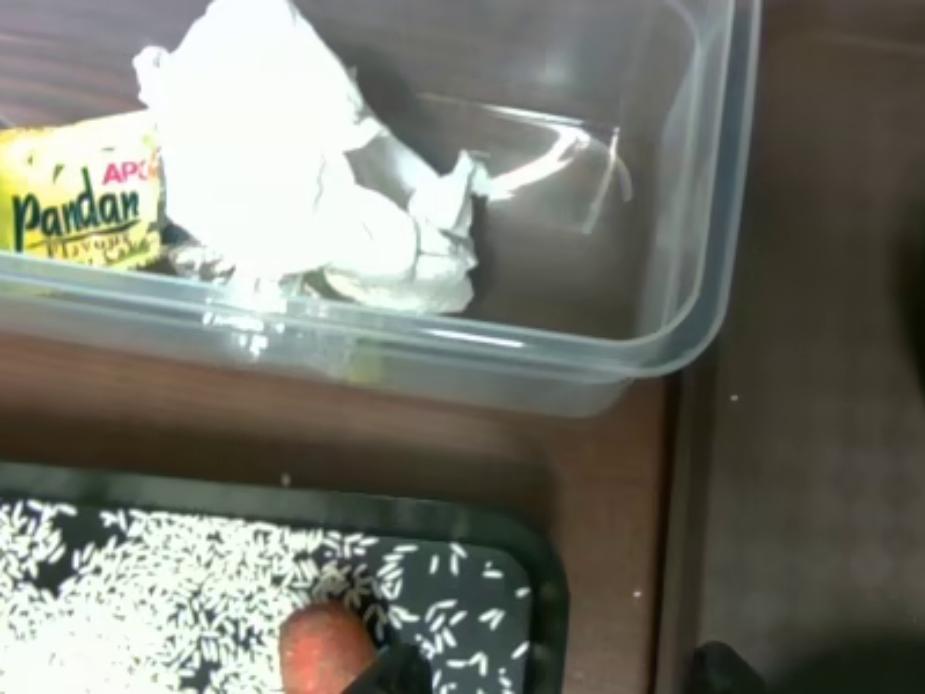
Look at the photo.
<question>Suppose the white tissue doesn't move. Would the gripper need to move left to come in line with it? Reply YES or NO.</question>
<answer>YES</answer>
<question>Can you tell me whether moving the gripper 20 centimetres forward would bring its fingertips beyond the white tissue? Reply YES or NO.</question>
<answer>YES</answer>
